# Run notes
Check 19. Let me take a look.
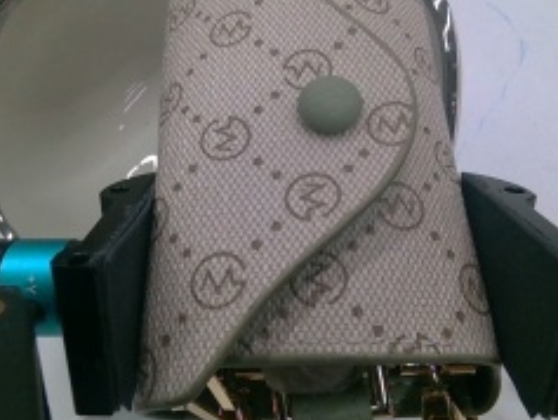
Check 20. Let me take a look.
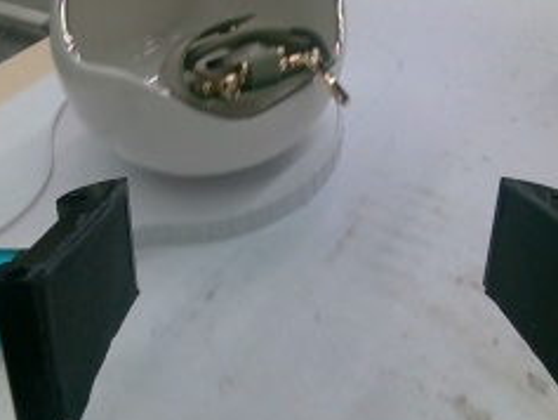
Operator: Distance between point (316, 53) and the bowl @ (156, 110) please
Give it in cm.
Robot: 6.7cm
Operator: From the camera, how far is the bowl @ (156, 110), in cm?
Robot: 19.8cm
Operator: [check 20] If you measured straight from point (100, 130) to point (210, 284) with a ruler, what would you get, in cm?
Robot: 8.5cm
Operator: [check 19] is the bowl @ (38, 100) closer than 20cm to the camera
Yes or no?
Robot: Yes
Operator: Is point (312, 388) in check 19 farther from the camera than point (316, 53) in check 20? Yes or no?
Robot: No
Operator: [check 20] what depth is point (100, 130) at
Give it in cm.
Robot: 22.4cm
